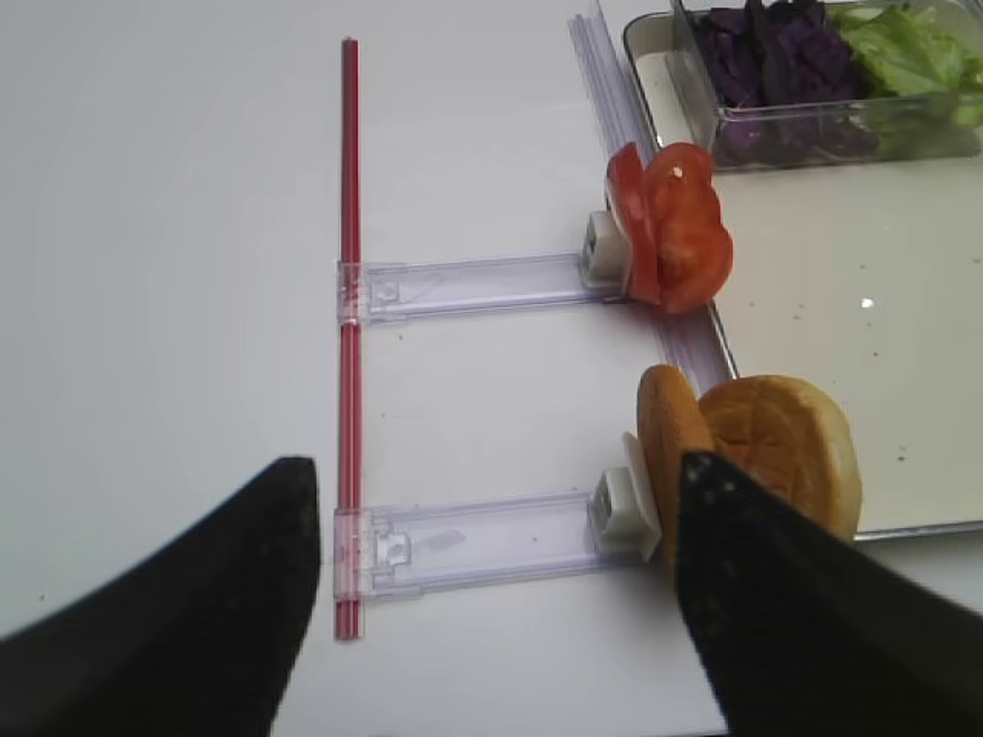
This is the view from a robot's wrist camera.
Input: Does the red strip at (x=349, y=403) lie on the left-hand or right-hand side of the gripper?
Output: left
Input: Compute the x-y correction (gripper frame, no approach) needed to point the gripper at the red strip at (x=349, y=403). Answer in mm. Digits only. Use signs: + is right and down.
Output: [-70, 97]
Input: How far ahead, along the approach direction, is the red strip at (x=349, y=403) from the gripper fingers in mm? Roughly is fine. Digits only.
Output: 231
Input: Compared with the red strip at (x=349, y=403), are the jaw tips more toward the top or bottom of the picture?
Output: bottom
